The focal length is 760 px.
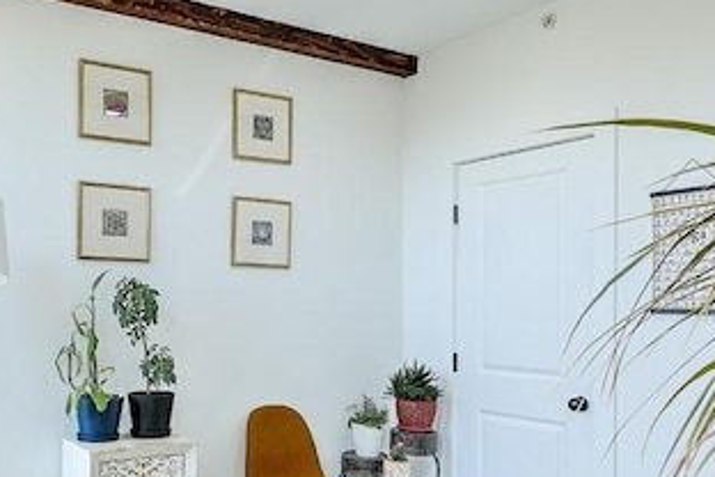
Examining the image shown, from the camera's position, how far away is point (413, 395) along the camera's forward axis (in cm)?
380

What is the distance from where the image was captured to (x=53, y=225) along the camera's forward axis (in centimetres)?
305

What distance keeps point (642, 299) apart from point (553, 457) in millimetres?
853

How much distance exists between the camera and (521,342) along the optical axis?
12.0 ft

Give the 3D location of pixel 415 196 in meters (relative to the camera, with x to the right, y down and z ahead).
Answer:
(0.30, -0.22, 4.26)

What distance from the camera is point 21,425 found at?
9.53ft

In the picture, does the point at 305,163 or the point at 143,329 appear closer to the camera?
the point at 143,329

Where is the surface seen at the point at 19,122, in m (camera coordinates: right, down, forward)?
(-1.38, -0.48, 3.00)

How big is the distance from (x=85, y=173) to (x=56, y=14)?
670 mm

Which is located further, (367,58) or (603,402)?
(367,58)

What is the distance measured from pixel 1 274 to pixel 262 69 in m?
2.00

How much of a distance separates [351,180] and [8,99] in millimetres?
1800

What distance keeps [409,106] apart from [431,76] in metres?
0.21

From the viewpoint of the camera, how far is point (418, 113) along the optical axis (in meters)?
4.27

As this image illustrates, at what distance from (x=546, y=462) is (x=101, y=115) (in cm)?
249

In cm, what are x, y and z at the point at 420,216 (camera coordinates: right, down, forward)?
(32, -11, 422)

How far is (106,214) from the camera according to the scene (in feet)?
10.5

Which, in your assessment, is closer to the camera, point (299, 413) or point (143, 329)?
point (143, 329)

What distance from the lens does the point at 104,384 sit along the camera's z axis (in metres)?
3.10

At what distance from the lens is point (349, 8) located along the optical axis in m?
3.62

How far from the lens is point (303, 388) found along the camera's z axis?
3.81 metres
